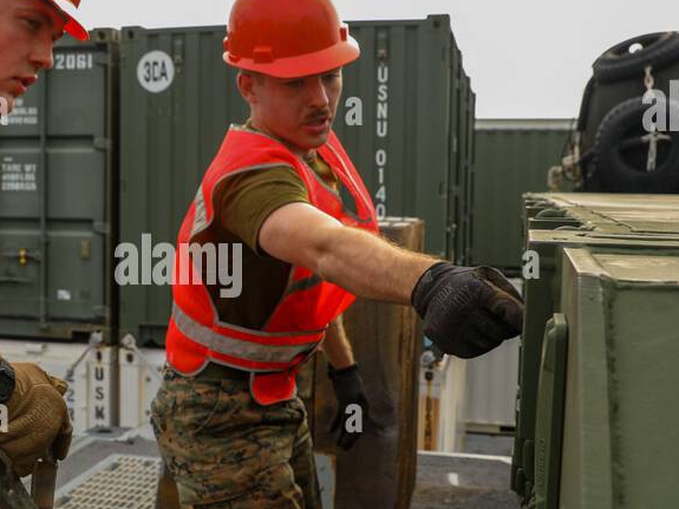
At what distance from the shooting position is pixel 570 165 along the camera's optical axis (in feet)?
26.8

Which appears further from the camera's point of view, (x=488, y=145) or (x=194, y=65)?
(x=488, y=145)

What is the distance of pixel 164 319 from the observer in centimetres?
972

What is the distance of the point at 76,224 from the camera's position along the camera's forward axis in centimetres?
990

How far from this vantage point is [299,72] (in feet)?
11.7

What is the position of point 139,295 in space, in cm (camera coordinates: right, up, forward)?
(-186, -38, 976)

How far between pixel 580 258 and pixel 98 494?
5.68 meters

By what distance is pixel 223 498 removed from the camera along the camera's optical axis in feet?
11.0

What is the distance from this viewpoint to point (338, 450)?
5388mm

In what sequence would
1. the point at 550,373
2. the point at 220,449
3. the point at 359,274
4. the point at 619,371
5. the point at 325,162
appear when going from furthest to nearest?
the point at 325,162
the point at 220,449
the point at 359,274
the point at 550,373
the point at 619,371

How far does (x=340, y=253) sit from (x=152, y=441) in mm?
6290

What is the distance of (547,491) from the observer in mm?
1550

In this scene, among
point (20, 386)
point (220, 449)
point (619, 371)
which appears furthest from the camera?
point (220, 449)

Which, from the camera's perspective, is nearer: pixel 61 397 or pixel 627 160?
pixel 61 397

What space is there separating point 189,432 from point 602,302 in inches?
90.0

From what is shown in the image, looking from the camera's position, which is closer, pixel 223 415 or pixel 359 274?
pixel 359 274

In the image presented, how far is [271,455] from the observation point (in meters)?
3.41

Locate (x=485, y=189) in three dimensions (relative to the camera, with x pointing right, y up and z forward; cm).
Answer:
(231, 103, 1769)

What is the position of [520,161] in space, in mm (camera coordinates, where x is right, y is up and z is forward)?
(2850, 1482, 17798)

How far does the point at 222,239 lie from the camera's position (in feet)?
11.1

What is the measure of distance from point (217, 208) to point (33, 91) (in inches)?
282

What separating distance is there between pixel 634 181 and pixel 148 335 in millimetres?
4523

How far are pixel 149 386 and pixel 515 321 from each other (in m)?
7.62
